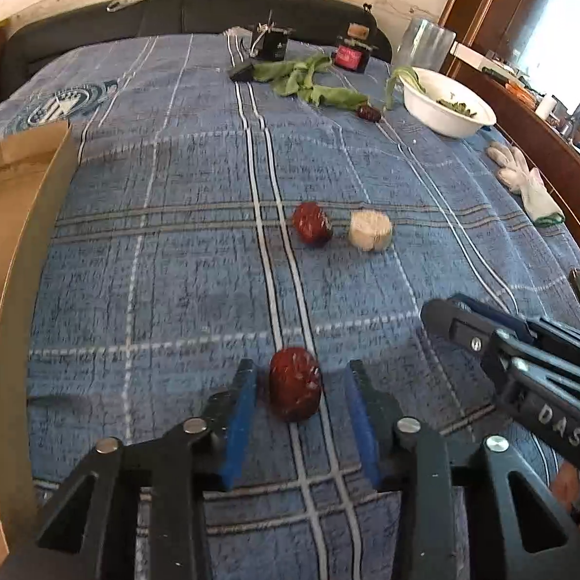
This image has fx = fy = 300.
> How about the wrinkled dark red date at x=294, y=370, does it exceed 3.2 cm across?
No.
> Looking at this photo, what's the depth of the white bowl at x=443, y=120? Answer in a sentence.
Looking through the camera, the white bowl at x=443, y=120 is about 30.1 cm away.
